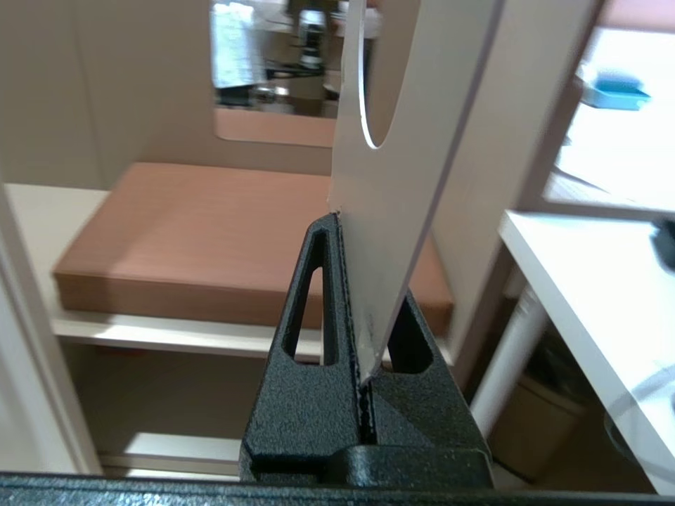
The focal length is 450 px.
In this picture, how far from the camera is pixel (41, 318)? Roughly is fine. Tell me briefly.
The depth at pixel (41, 318) is 0.62 metres.
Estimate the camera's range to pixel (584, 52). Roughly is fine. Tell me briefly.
Pixel (584, 52) is at a depth of 0.53 metres.
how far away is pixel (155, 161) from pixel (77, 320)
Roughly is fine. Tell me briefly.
Going straight from pixel (77, 320) to pixel (155, 161) covers 0.48 metres.
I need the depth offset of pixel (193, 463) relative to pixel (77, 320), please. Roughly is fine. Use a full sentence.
The additional distance from the camera to pixel (193, 463), beyond pixel (77, 320), is 0.22 metres.
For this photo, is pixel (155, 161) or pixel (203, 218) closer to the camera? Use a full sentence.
Between pixel (155, 161) and pixel (203, 218), the one closer to the camera is pixel (203, 218).
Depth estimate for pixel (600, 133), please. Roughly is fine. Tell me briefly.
Pixel (600, 133) appears at a camera distance of 0.86 metres.
